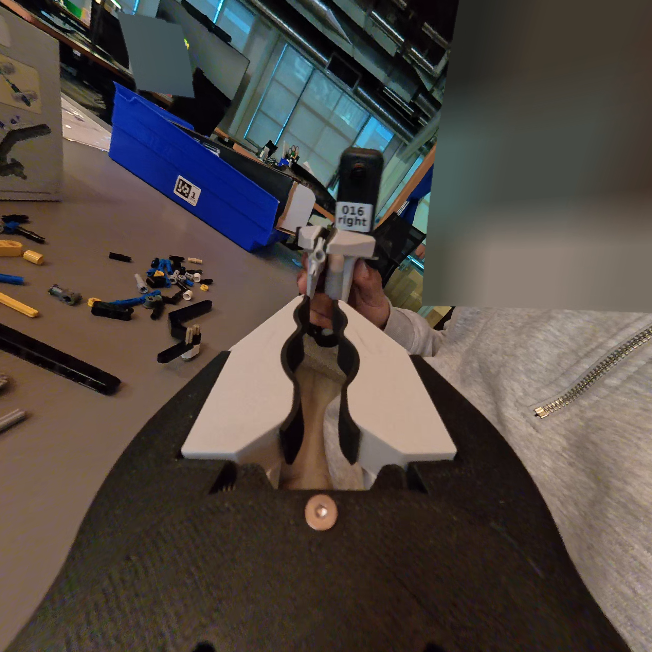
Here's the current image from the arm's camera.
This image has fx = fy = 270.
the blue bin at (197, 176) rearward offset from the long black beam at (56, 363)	29.1cm
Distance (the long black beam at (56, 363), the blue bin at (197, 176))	39.2cm
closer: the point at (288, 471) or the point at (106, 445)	the point at (106, 445)
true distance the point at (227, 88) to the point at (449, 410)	682.8cm
